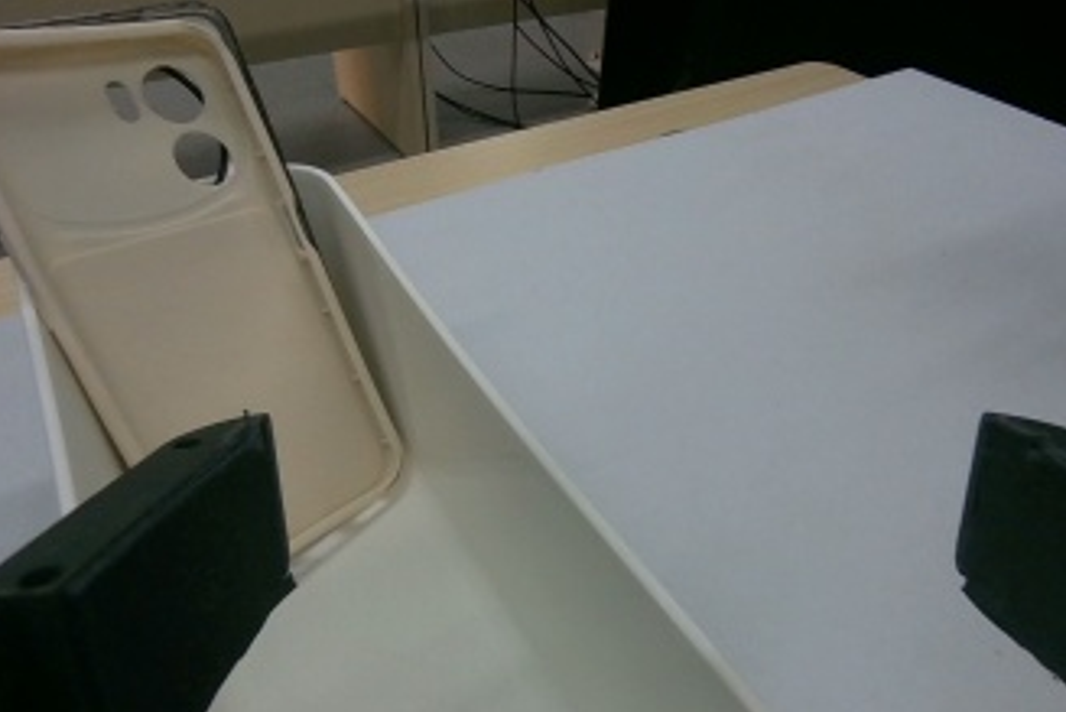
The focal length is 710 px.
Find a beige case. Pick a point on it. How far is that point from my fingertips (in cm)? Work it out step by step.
Where the fingertips would meet: at (624, 434), depth ≈ 11.4 cm
Beige case: at (102, 115), depth ≈ 20.9 cm
Forward = object depth − fingertip depth = 20.9 − 11.4 = 9.5 cm
Right of the fingertips ≈ -14.8 cm
Down from the fingertips ≈ -8.9 cm
Straight-line distance = √(forward² + right² + down²) = √(9.5² + (-14.8)² + (-8.9)²) = 19.7 cm
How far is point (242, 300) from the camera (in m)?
0.235
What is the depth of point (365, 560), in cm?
24.3
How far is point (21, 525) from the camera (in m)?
0.249
